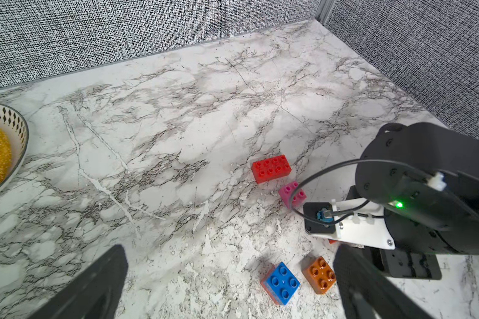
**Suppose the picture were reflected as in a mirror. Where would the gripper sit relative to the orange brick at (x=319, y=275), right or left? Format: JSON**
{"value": "right"}

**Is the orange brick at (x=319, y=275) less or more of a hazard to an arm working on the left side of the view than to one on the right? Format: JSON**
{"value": "less"}

